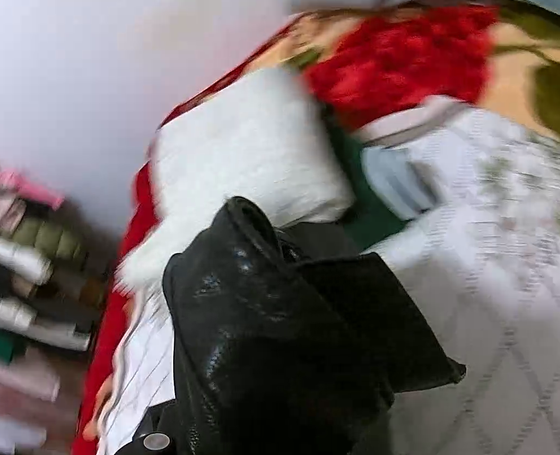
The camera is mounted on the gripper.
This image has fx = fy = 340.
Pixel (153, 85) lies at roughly 97cm from the camera.
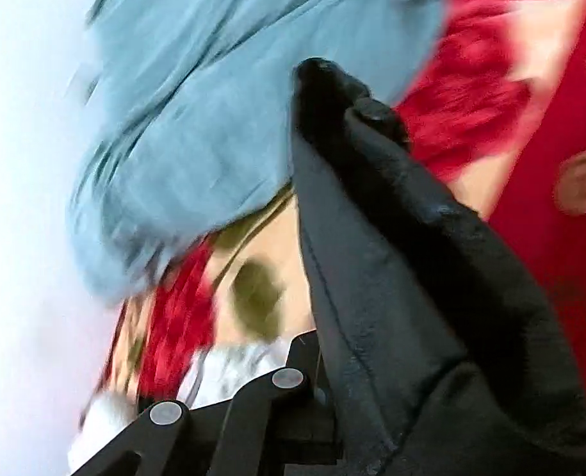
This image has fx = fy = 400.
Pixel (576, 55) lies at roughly 28cm from the camera.
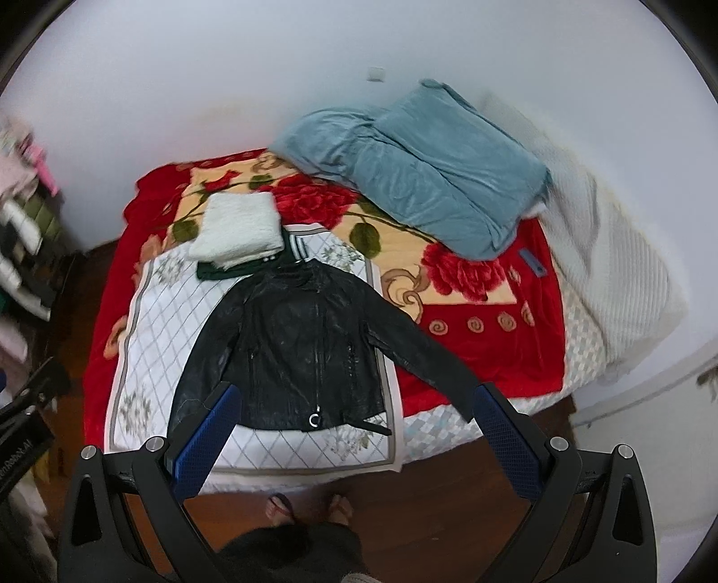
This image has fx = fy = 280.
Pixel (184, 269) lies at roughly 77cm from the camera.
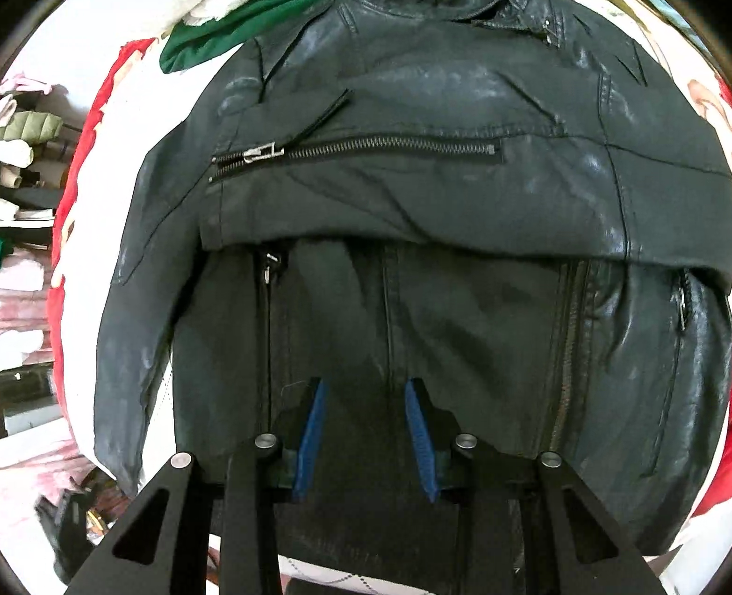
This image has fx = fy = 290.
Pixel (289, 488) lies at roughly 6cm from the camera.
